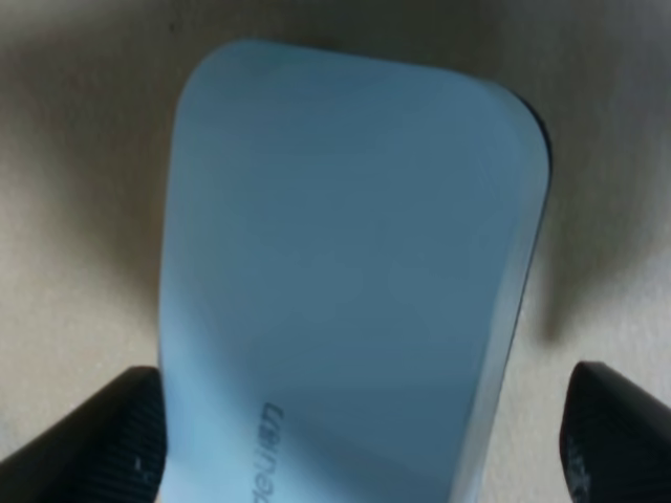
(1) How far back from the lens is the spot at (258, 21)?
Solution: Approximately 115 mm
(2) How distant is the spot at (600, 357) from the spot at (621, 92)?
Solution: Approximately 50 mm
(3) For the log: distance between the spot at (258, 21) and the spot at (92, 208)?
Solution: Approximately 53 mm
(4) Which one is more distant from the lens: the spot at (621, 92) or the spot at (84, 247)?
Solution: The spot at (84, 247)
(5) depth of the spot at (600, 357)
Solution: Approximately 123 mm
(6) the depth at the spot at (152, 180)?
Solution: Approximately 129 mm
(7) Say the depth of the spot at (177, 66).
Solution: Approximately 121 mm
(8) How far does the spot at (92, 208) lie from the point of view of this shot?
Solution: Approximately 134 mm
